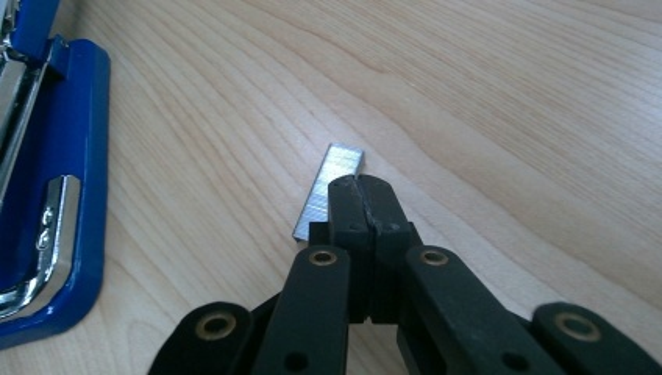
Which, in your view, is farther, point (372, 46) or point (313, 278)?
point (372, 46)

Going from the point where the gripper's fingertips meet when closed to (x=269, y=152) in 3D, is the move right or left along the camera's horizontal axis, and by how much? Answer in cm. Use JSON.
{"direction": "left", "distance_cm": 3.2}

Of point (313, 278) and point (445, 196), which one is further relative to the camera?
point (445, 196)

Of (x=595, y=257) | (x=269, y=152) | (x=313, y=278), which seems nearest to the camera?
(x=313, y=278)

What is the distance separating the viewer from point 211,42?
16.6 cm

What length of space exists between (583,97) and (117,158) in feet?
0.60

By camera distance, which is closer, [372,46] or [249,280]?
[249,280]

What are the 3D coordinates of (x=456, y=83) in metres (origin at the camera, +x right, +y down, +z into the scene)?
(0.050, -0.041, 0.134)

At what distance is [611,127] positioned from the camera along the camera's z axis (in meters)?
0.12

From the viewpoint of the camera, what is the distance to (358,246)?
76mm

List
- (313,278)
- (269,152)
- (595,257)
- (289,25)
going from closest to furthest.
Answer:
(313,278) < (595,257) < (269,152) < (289,25)

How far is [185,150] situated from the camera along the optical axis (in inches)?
5.45

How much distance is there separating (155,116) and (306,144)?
0.07 meters

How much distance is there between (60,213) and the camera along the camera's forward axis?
11.3 cm

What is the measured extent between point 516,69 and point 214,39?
0.14 meters

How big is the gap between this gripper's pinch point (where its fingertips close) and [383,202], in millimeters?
29

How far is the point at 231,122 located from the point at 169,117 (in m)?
0.03

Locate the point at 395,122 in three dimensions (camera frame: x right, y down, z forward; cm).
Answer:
(2.5, -2.5, 13.0)

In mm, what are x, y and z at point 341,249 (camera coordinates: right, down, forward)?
(2, 13, 71)

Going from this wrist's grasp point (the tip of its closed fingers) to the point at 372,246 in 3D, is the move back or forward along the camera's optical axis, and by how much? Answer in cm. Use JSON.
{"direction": "back", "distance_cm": 3.6}

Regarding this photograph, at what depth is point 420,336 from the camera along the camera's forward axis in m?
0.07

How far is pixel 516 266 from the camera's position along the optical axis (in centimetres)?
10.1

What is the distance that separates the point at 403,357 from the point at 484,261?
4.6 cm

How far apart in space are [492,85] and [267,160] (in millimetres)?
92

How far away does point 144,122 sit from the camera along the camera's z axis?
0.15m

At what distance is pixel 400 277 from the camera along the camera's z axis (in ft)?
0.24

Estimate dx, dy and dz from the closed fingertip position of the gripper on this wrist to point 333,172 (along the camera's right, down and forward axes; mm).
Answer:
(-8, -11, 1)
